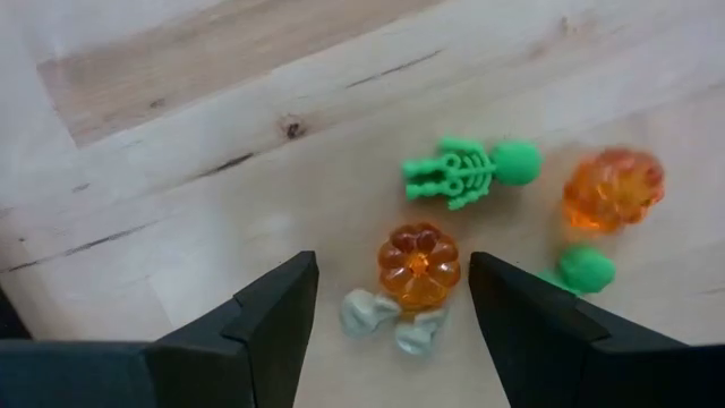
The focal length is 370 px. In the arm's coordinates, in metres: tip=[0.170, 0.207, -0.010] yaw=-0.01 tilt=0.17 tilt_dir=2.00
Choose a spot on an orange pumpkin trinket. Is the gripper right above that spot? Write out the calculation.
Orange pumpkin trinket: pixel (418, 265)
Going straight down, the gripper lands at: (398, 270)
Gap right in the picture: about 0.005 m
Gap up in the picture: about 0.003 m
Picture right, in the arm's axes = (cos(yaw), sin(yaw)) = (cos(-0.01), sin(-0.01)) = (1.000, -0.010)
Picture up, in the arm's axes = (-sin(yaw), cos(yaw)) = (0.010, 1.000)
Move = gap right * picture right + gap up * picture up = 0.005 * (1.000, -0.010) + 0.003 * (0.010, 1.000) = (0.005, 0.003) m
Goal = tip + move = (0.170, 0.207) + (0.005, 0.003) = (0.175, 0.210) m
Length of the move = sqrt(0.005^2 + 0.003^2) = 0.006 m
Lined up (within 0.02 m)? 0.006 < 0.02, so yes
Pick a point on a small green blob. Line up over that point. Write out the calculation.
Small green blob: pixel (587, 269)
Going straight down, the gripper lands at: (398, 270)
Gap right in the picture: about 0.052 m
Gap up in the picture: about 0.003 m
Picture right, in the arm's axes = (cos(yaw), sin(yaw)) = (cos(-0.01), sin(-0.01)) = (1.000, -0.010)
Picture up, in the arm's axes = (-sin(yaw), cos(yaw)) = (0.010, 1.000)
Move = gap right * picture right + gap up * picture up = 0.052 * (1.000, -0.010) + 0.003 * (0.010, 1.000) = (0.052, 0.002) m
Goal = tip + move = (0.170, 0.207) + (0.052, 0.002) = (0.222, 0.209) m
Length of the move = sqrt(0.052^2 + 0.002^2) = 0.052 m
Lined up before moving (within 0.02 m)? 0.052 >= 0.02, so no
